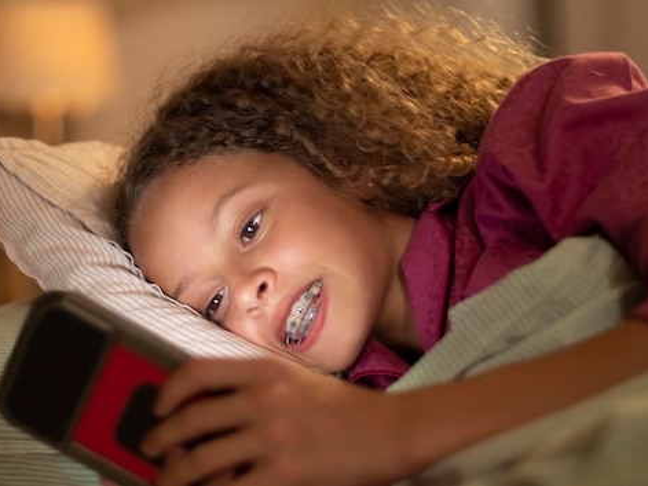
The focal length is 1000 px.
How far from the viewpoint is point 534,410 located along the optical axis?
22.3 inches

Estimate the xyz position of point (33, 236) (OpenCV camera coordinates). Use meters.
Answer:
(-0.28, -0.01, 0.97)

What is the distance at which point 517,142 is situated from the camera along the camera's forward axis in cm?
81

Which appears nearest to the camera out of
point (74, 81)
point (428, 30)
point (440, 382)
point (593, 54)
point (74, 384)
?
point (74, 384)

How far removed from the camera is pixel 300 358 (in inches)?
34.6

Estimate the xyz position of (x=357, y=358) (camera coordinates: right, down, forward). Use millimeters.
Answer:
(31, 108, 935)

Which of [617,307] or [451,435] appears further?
[617,307]

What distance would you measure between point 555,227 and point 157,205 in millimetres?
388

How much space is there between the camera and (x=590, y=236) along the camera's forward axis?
2.34ft

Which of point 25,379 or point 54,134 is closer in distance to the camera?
point 25,379

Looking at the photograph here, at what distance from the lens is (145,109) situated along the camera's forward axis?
1.23 m

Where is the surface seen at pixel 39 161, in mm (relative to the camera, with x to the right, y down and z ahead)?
(-305, -87, 1067)

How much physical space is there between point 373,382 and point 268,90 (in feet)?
1.08

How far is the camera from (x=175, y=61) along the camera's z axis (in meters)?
2.42

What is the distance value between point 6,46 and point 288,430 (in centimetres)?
206

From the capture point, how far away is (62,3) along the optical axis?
2.43 m

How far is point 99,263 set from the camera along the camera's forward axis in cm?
93

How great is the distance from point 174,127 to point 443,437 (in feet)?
1.81

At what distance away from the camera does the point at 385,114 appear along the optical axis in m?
1.03

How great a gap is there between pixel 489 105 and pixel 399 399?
0.57 m

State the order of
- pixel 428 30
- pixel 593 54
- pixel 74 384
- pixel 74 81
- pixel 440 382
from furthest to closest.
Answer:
pixel 74 81 > pixel 428 30 > pixel 593 54 > pixel 440 382 > pixel 74 384

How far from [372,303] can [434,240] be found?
3.2 inches
